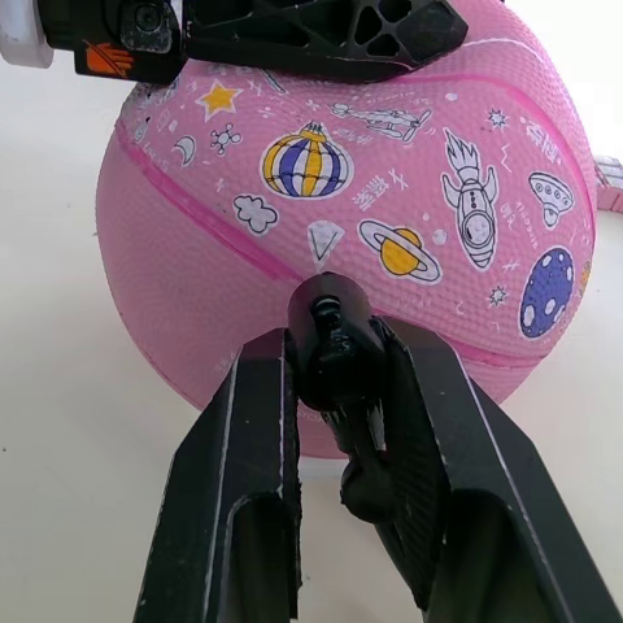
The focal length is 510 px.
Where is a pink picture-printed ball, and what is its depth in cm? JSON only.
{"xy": [439, 184], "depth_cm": 11.8}
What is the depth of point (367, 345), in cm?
8.4
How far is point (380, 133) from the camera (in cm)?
11.9
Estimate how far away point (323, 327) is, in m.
0.088
